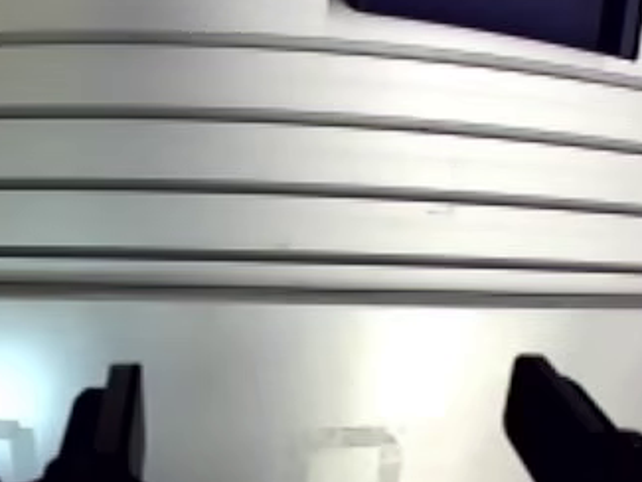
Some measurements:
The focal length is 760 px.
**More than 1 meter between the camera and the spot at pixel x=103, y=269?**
no

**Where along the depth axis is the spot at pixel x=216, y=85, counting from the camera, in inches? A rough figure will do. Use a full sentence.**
In camera coordinates, the spot at pixel x=216, y=85 has a depth of 19 inches.

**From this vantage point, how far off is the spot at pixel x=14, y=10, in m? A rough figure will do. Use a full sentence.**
Looking through the camera, the spot at pixel x=14, y=10 is about 0.44 meters away.

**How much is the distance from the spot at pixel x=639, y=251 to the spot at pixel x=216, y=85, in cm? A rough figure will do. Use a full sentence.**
The spot at pixel x=216, y=85 lies at a distance from the spot at pixel x=639, y=251 of about 37 centimeters.

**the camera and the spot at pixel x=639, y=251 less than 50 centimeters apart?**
no

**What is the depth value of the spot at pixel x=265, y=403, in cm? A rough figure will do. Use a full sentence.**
Measured from the camera, the spot at pixel x=265, y=403 is 57 centimeters away.

